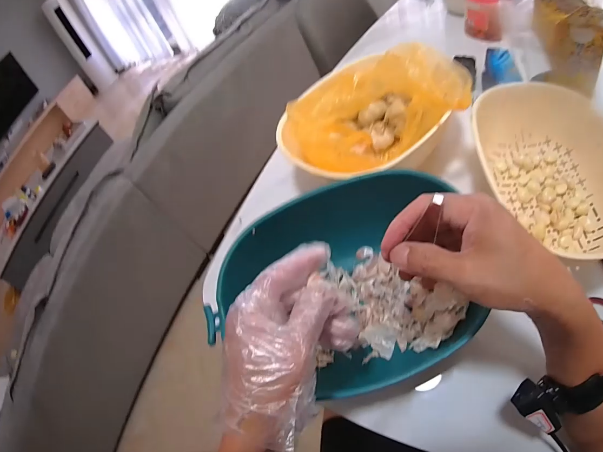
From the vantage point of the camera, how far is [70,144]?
1.925m

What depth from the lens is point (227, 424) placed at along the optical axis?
0.222 m

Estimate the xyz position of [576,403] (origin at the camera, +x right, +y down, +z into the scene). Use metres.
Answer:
(0.243, 0.165, 0.193)

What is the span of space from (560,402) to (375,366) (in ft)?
0.719

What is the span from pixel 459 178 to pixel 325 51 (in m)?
0.734

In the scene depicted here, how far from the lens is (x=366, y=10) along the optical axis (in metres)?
1.088

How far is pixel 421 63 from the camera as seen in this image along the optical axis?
0.383 m

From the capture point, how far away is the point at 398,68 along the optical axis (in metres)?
0.400

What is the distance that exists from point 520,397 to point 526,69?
547 mm

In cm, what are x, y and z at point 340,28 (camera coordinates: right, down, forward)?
(11.6, -68.9, 101.4)

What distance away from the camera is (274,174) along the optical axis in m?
0.613

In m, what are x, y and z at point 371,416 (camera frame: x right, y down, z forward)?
(0.078, 0.230, 0.349)

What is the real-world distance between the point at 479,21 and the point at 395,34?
0.234 metres

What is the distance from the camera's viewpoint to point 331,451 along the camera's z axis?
22.11 inches

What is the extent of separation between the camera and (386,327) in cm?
38.9

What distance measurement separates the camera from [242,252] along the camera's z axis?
42.7cm
